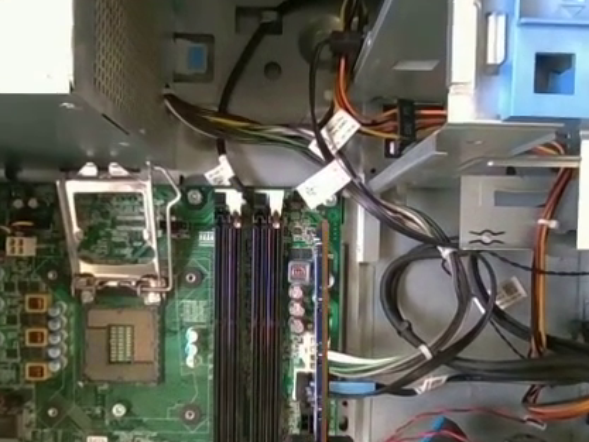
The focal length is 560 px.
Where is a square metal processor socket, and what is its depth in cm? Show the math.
Position in the image: (125, 345)
Edge pixels: (85, 345), (158, 345)
Size in pixels = 158 − 85 = 73 px
Actual size ≈ 4.0 cm
Distance = focal length × actual size ÷ size in pixels = 560 × 4.0 ÷ 73 = 30.7 cm
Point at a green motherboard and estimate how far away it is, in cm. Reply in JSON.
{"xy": [185, 403], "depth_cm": 30.6}
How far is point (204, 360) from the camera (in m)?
0.304
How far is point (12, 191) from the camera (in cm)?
29.8
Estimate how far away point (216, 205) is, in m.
0.287
